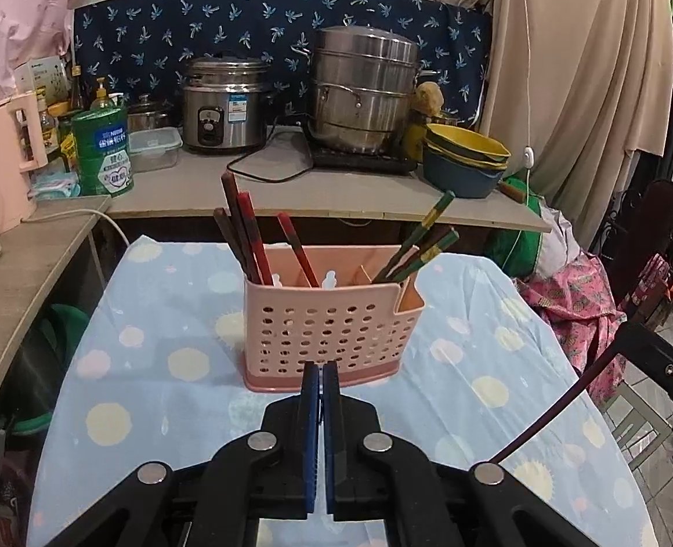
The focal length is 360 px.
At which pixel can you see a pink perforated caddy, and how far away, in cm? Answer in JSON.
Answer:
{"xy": [326, 331], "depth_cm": 33.6}

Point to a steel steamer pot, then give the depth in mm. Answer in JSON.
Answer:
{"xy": [366, 87], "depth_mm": 760}

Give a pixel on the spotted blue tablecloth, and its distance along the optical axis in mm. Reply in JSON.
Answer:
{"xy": [158, 401], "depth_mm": 324}

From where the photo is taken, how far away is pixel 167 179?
0.735m

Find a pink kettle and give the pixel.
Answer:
[1,169]

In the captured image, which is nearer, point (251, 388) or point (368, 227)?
point (251, 388)

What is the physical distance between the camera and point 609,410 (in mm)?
788

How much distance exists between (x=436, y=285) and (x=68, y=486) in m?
0.580

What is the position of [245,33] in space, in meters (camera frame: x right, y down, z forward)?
(-0.276, -0.757, 0.911)

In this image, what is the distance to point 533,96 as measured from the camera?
1.009m

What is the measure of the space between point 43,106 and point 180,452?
0.929 meters

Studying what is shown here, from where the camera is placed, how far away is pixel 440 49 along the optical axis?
3.287 feet

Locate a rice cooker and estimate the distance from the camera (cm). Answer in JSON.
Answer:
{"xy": [227, 111], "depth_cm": 80.3}

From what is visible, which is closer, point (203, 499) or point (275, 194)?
point (203, 499)

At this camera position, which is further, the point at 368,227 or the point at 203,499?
the point at 368,227

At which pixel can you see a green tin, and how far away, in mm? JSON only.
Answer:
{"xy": [102, 154], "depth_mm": 574}

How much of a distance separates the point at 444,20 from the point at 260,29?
2.013ft

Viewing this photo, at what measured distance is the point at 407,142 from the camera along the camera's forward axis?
1033 mm

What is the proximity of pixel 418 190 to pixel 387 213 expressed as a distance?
0.600ft

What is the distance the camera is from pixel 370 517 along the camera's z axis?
6.4 cm

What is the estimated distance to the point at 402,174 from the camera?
930mm

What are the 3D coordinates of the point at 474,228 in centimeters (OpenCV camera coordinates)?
(37.6, -12.4, 91.8)

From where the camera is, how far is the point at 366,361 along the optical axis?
387 mm
